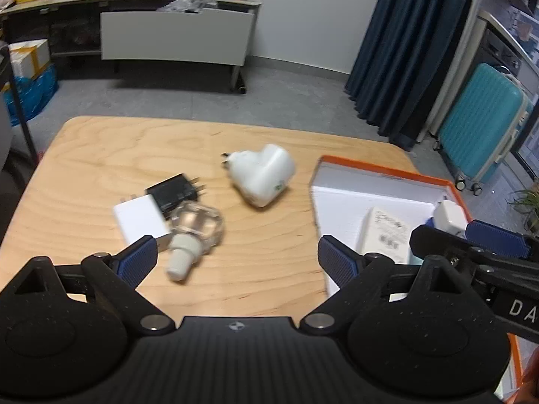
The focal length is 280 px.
With y measured upward from the image's bottom edge, which of the white cube charger seen at [140, 219] or the worktop seen at [90, 152] comes first when sorting by y descending? The worktop.
Measuring x from the photo's centre, increasing to the right, is the worktop seen at [90, 152]'s horizontal error positive or negative? Negative.
If a horizontal line sweeps up the photo from its bottom edge, which would it touch first, the white cube charger seen at [140, 219] or the worktop seen at [90, 152]? The white cube charger.
If the image were rotated 90 degrees counterclockwise, would the worktop seen at [90, 152] be above or below the black plug adapter seen at [175, 190]? Below.
